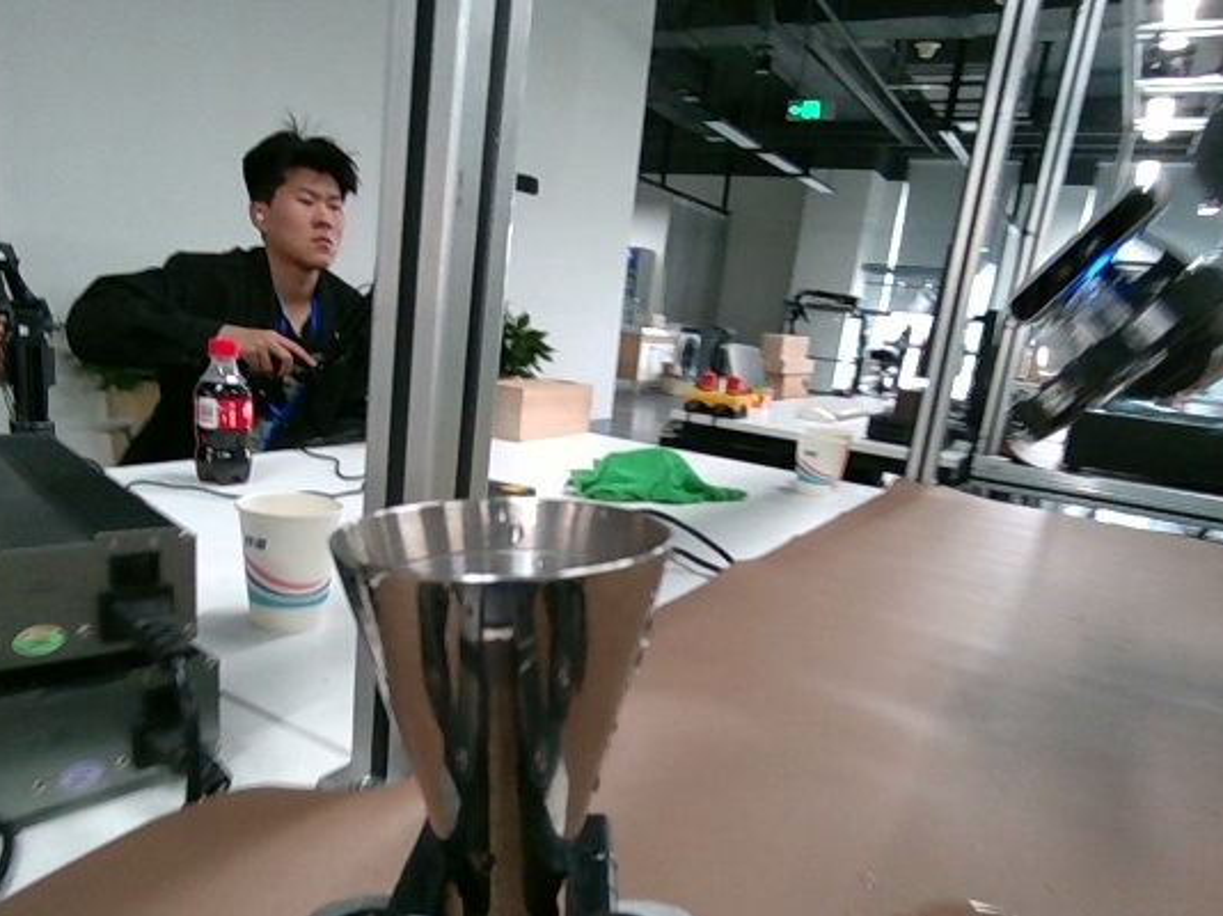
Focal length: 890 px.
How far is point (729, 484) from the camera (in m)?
1.311
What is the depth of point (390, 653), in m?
0.111
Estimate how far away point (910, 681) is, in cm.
61.1
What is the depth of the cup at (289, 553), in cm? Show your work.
Physical span ≈ 9.3 cm
Edges: (289, 493), (289, 630)
Span in the image = 630 - 493 = 137 px
Distance from the camera = focal length × physical span / span in the image = 890 × 9.3 / 137 = 60.4 cm
